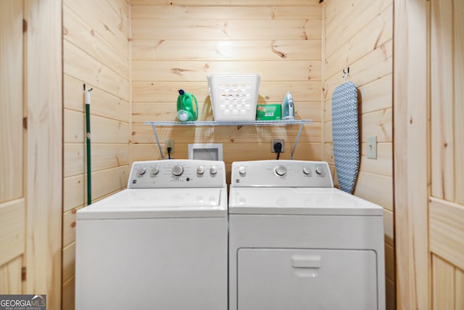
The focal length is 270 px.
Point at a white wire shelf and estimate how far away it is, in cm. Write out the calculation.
Location: (226, 123)
Edge pixels: (143, 123), (312, 123)
Apparent span = 312 - 143 = 169 px
Physical span ~ 131.4 cm
Depth = focal length * physical span / apparent span = 270 * 131.4 / 169 = 209.9 cm
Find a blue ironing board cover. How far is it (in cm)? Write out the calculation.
Location: (345, 134)
Edge pixels: (345, 82), (346, 191)
Apparent span = sqrt((346 - 345)**2 + (191 - 82)**2) = 109 px
Physical span ~ 72.6 cm
Depth = focal length * physical span / apparent span = 270 * 72.6 / 109 = 179.8 cm
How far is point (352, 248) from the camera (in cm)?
129.9
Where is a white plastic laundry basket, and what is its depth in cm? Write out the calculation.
Location: (234, 96)
Edge pixels: (211, 97), (257, 95)
Apparent span = sqrt((257 - 211)**2 + (97 - 95)**2) = 46 px
Physical span ~ 34.2 cm
Depth = focal length * physical span / apparent span = 270 * 34.2 / 46 = 200.7 cm
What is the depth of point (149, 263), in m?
1.281
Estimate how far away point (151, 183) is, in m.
1.828
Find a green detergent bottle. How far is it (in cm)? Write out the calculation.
Location: (186, 107)
Edge pixels: (183, 89), (188, 120)
Apparent span = sqrt((188 - 183)**2 + (120 - 89)**2) = 31 px
Physical span ~ 24.3 cm
Depth = focal length * physical span / apparent span = 270 * 24.3 / 31 = 211.6 cm
